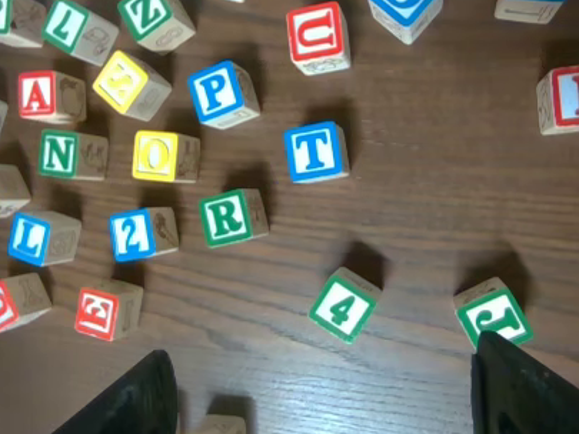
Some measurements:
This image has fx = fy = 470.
Input: If a box is put right beside the yellow block at (120, 82) on its left-hand side in the picture, is it horizontally closer to the red-lettered cube at (578, 89) than the yellow block at (120, 82) is?
Output: No
Input: In the camera image, with column numbers increasing rightward, does the yellow block at (120, 82) have a smaller or larger column number than the gripper?
Output: Smaller
